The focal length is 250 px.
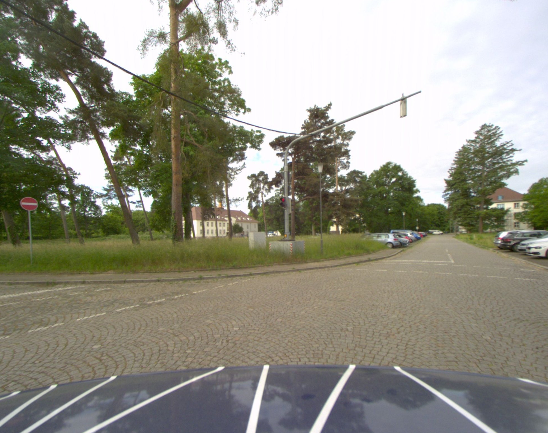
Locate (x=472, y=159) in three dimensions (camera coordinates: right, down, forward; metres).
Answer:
(54.56, -15.43, 73.48)

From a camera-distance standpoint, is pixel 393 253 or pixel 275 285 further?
pixel 393 253

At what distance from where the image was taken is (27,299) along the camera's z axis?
6895 millimetres

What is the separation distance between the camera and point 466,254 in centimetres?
1687

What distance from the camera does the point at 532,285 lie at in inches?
295

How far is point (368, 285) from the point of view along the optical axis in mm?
7772

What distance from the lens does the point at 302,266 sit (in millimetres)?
12259

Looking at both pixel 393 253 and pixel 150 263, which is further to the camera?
pixel 393 253

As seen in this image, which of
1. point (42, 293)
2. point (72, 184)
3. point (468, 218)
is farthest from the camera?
point (468, 218)

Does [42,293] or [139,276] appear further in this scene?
[139,276]

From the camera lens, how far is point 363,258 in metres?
15.2

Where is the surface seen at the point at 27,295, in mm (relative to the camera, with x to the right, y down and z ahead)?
(-7649, 2444, 7474)

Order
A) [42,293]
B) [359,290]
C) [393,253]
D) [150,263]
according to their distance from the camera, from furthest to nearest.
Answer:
[393,253]
[150,263]
[42,293]
[359,290]

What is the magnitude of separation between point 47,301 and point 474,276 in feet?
44.1

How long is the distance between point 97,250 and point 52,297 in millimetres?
4654

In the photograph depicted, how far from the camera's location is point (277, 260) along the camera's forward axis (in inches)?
490

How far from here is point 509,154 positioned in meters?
69.1

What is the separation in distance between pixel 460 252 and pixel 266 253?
1484cm

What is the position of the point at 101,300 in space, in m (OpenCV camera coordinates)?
(-4.84, 2.34, 6.78)

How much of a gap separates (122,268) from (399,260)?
47.3ft

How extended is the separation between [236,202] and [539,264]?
50.1 feet

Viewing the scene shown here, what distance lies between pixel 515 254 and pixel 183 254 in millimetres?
20158

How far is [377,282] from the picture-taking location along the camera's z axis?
8.18 m
